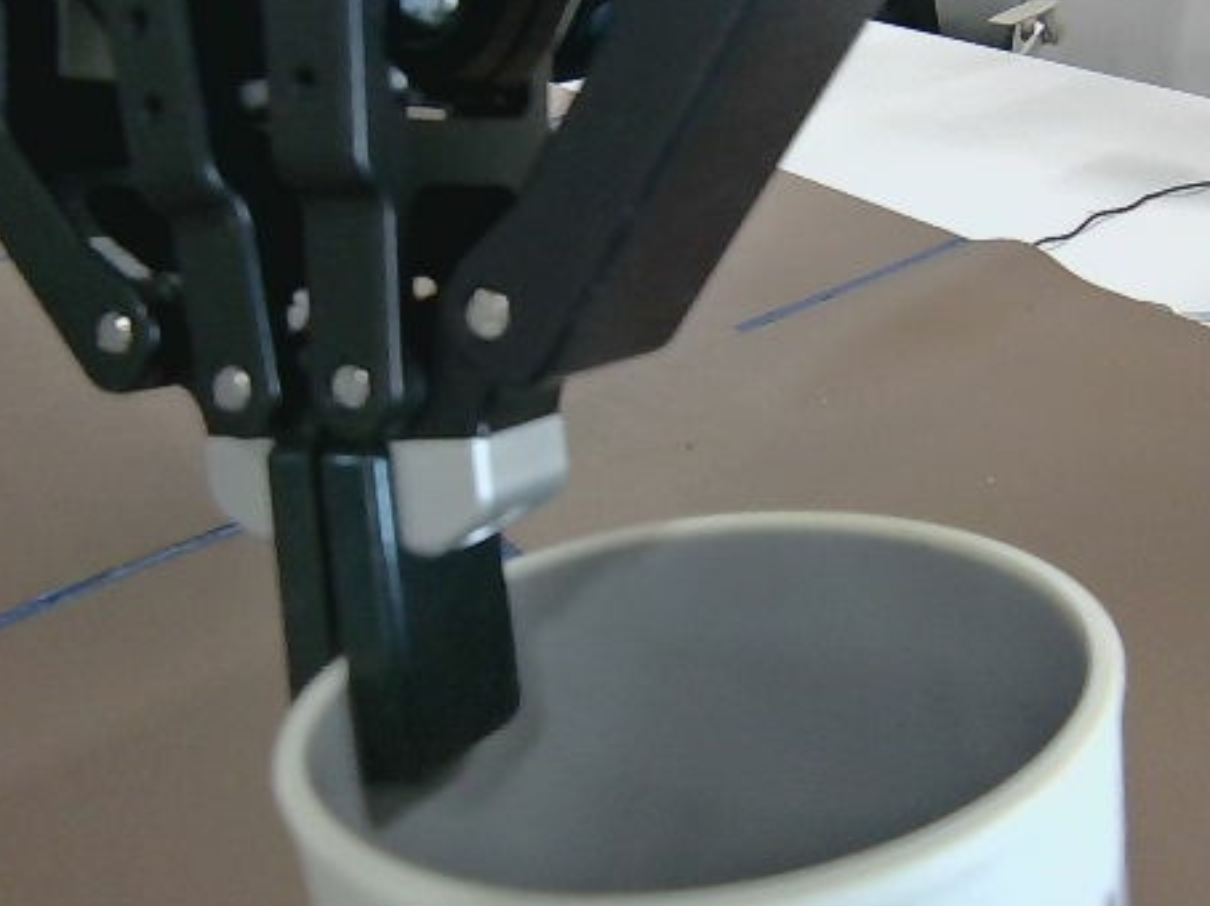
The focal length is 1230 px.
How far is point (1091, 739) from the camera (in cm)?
11.8
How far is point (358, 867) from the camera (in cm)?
11.8
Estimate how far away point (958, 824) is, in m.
0.11
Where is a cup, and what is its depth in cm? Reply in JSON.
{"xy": [806, 766], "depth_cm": 17.2}
